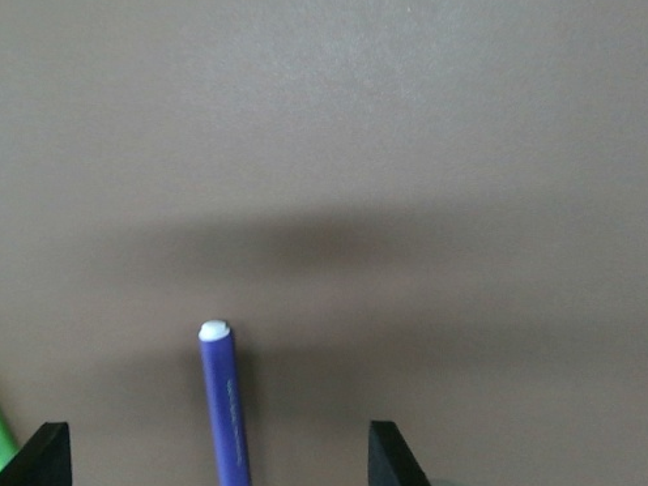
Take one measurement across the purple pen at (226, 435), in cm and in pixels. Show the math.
Physical span ≈ 1.7 cm
Endpoints: (213, 437), (245, 433)
Span in pixels = √((245 − 213)² + (437 − 433)²) = 32 px
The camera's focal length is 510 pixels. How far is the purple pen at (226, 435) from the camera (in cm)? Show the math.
Depth = focal length × physical span ÷ span in pixels = 510 × 1.7 ÷ 32 = 27.1 cm
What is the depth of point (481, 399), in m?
0.242
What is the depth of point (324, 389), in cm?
25.1
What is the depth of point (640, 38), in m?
0.201
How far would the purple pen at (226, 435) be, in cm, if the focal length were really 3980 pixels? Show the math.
Depth = focal length × physical span ÷ span in pixels = 3980 × 1.7 ÷ 32 = 211.4 cm
